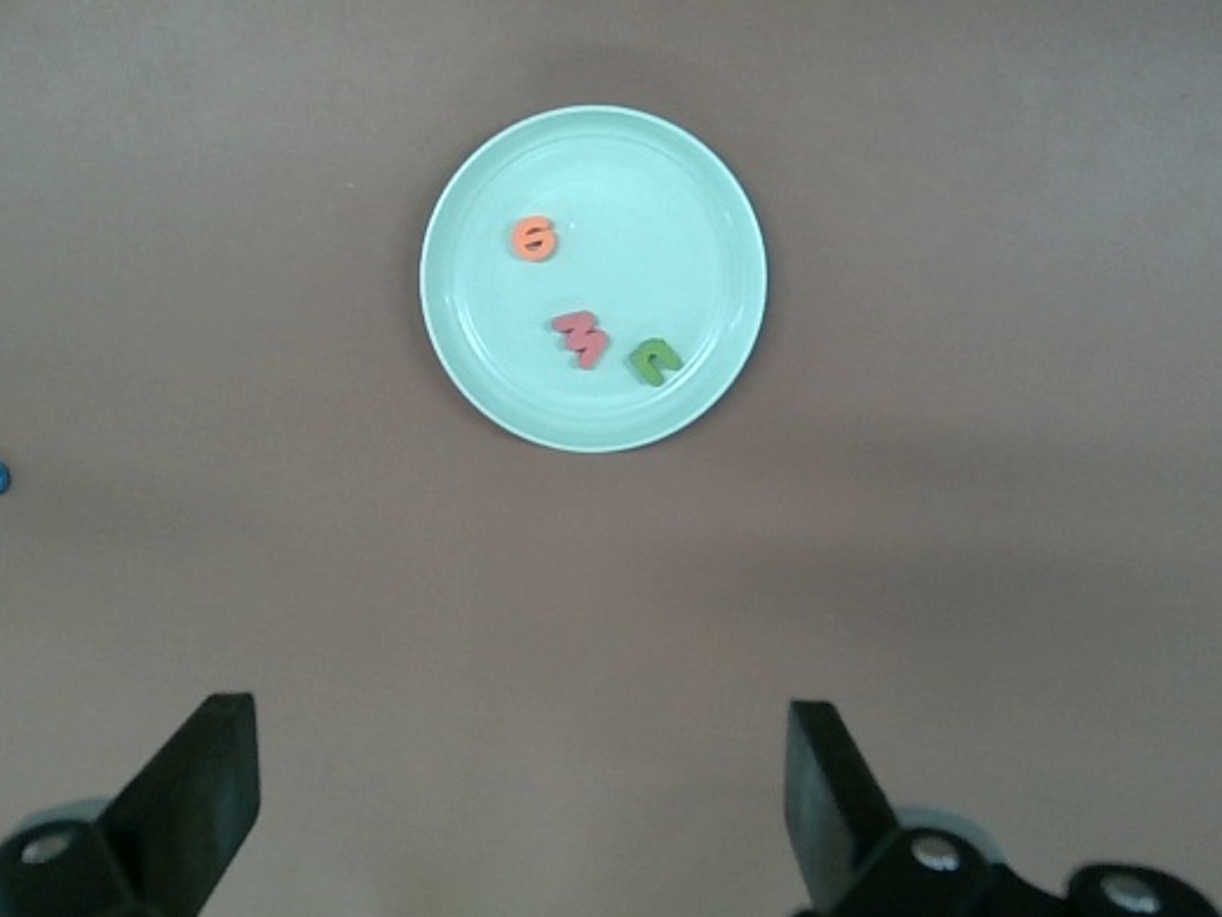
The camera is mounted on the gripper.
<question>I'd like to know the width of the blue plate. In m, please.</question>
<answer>0.198</answer>
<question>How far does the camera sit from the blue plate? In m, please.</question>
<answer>0.536</answer>
